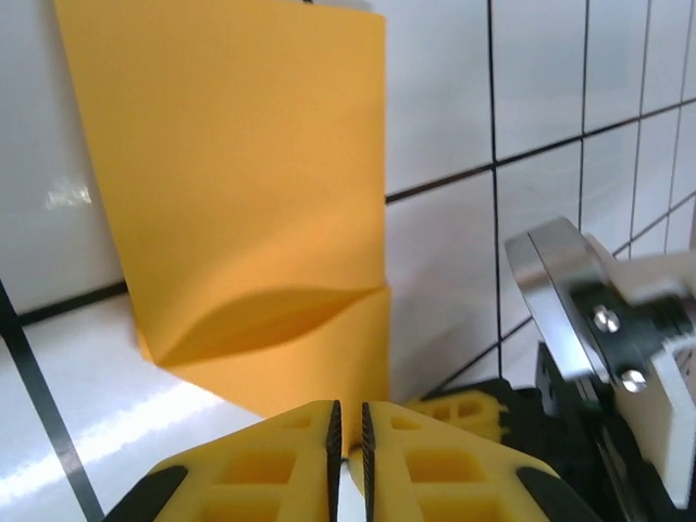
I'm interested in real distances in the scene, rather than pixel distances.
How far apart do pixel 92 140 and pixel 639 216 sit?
0.407m

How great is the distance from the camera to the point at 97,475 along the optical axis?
11.7 cm

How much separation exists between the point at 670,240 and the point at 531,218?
294 millimetres

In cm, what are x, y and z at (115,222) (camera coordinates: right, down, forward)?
(-5.8, -1.0, 10.8)

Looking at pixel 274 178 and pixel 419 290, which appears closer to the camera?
pixel 274 178

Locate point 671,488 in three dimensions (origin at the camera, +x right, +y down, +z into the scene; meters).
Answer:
(0.096, 0.066, 0.126)

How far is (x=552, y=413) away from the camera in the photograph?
0.531 feet

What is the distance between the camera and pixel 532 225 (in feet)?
0.809

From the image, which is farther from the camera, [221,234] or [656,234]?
[656,234]

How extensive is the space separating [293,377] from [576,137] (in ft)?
0.762

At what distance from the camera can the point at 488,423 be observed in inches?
6.24

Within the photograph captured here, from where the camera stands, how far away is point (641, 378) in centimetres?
11.5

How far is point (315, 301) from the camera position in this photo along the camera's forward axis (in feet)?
0.506

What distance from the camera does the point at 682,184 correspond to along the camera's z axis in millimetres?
428

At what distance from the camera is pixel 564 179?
263 mm

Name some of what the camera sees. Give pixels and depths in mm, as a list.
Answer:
- paper (250, 196): 131 mm

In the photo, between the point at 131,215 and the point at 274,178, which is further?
the point at 274,178

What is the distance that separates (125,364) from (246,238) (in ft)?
0.160
